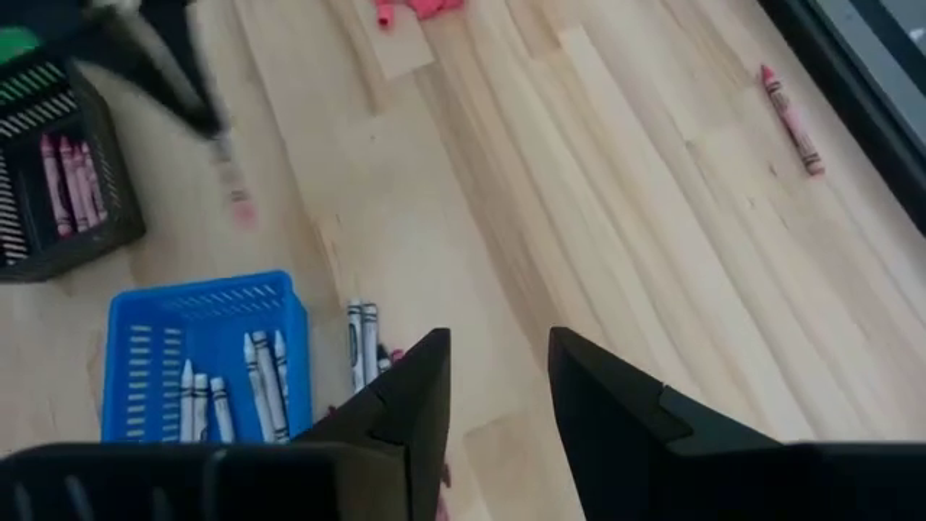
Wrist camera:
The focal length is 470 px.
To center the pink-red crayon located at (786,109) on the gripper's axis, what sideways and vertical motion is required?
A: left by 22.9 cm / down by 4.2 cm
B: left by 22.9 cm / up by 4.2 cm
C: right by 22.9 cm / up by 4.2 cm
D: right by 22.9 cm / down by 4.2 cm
C

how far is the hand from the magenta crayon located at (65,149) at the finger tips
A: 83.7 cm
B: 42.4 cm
B

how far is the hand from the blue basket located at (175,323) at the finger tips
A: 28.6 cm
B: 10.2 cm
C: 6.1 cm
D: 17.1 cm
A

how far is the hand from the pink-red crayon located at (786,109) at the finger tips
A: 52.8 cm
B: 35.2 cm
B

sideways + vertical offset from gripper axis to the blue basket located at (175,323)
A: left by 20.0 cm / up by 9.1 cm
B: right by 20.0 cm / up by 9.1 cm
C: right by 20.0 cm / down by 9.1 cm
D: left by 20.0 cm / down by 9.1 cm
D

